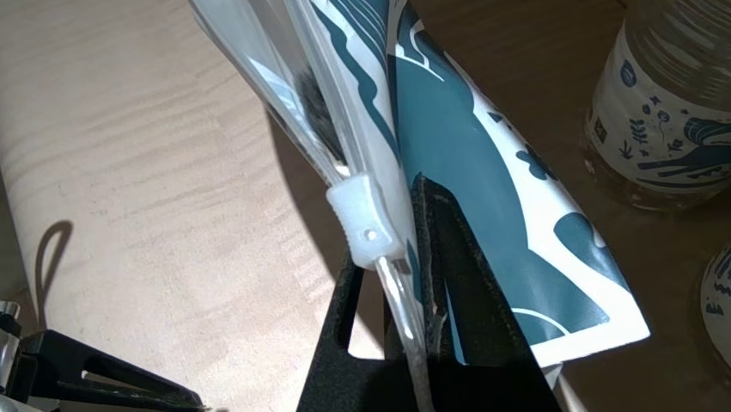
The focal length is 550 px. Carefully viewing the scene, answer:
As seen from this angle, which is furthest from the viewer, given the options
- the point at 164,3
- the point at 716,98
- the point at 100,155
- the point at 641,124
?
the point at 164,3

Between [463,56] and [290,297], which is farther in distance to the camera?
[463,56]

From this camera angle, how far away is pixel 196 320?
0.254 metres

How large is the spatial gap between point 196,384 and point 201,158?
0.380 ft

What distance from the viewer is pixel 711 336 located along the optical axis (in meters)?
0.206

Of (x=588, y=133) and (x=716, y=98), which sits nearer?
(x=716, y=98)

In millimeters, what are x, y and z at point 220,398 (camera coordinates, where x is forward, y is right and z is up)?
(237, -63, -83)

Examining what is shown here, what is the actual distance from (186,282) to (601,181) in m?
0.200

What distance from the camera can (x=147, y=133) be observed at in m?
0.304

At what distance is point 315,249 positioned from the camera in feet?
0.865

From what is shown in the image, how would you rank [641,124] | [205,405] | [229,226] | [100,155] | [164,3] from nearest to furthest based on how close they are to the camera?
1. [641,124]
2. [205,405]
3. [229,226]
4. [100,155]
5. [164,3]

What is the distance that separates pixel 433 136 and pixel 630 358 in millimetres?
160

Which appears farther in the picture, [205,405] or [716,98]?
[205,405]

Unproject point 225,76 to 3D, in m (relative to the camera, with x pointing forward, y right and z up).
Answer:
(0.317, -0.080, 0.075)

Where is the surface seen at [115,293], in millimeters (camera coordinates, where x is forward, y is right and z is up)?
(264, -120, -42)

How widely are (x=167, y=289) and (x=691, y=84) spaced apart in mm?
231

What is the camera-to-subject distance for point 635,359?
229 millimetres

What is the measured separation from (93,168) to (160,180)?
0.136 ft

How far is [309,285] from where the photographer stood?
0.842ft

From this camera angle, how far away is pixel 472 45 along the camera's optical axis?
0.311 metres

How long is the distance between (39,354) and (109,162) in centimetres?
14.5

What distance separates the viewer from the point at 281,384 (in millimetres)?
237

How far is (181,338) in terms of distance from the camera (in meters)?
0.251
